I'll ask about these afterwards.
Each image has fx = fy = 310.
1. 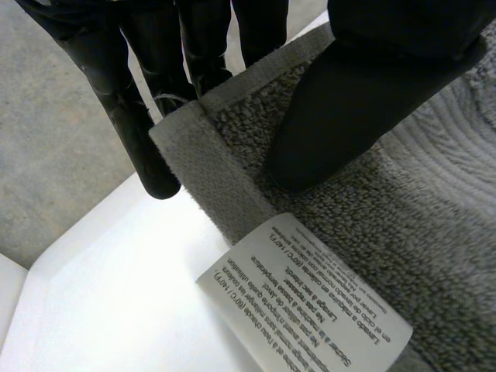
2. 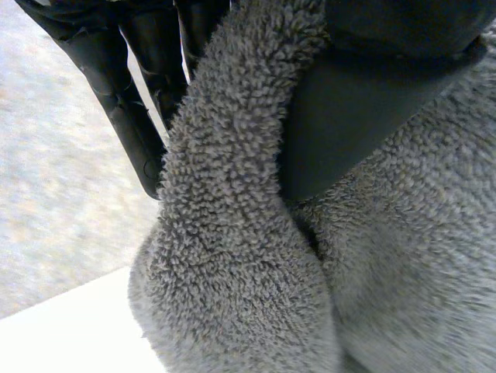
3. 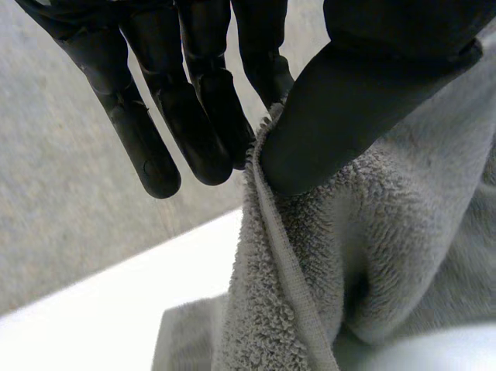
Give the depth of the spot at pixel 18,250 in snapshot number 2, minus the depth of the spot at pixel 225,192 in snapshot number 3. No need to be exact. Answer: -23 cm.
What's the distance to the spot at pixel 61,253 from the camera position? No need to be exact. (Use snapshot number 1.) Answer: 52 cm.
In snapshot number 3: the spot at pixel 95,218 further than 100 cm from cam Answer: No.
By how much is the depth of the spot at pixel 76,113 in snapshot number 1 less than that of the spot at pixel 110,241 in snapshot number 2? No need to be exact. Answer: 12 cm.
